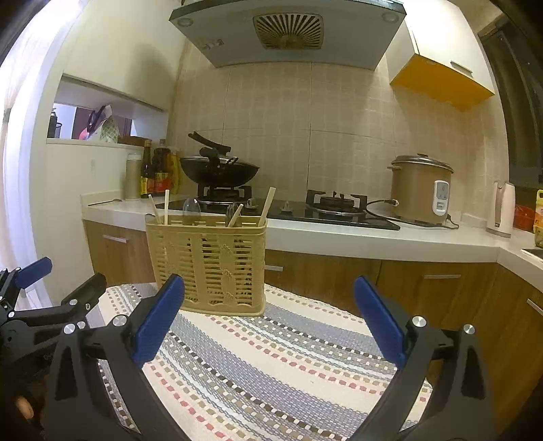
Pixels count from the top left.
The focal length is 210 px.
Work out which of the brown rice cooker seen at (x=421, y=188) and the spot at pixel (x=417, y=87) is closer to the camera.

The brown rice cooker seen at (x=421, y=188) is the nearer one.

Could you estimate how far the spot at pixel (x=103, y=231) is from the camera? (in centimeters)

Roughly 56 cm.

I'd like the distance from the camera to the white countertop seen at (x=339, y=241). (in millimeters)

420 mm from the camera.

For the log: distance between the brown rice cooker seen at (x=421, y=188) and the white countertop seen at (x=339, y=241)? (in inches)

Best guess: 18 in.

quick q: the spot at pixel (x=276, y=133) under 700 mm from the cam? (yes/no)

No

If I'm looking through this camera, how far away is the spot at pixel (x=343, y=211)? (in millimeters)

It's about 655 mm away.

